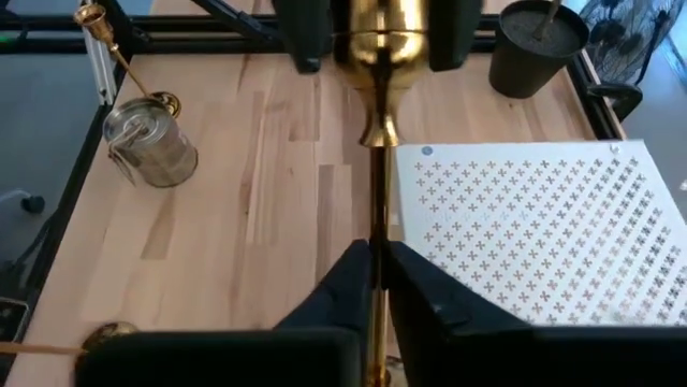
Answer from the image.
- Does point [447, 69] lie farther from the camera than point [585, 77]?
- No
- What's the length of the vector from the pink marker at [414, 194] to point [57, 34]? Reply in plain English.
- I can't see the pink marker here.
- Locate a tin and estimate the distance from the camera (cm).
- [150, 142], 39.6 cm
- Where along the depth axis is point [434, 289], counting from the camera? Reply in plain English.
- Maybe 7.2 cm.
